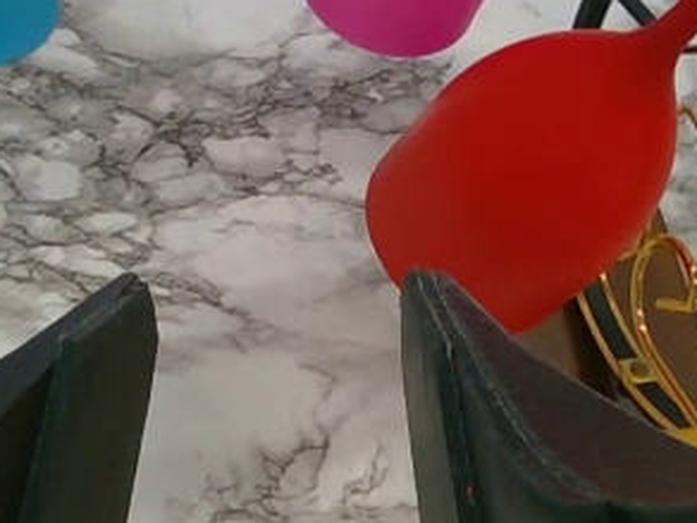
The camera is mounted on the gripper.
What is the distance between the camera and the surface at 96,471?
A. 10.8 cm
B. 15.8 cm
A

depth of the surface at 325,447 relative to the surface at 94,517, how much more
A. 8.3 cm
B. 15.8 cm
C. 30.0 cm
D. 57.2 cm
C

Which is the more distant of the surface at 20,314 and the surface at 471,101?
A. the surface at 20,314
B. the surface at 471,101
A

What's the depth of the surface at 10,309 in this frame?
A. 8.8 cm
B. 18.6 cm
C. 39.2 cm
C

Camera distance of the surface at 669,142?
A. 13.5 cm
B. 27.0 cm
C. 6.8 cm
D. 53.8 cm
B

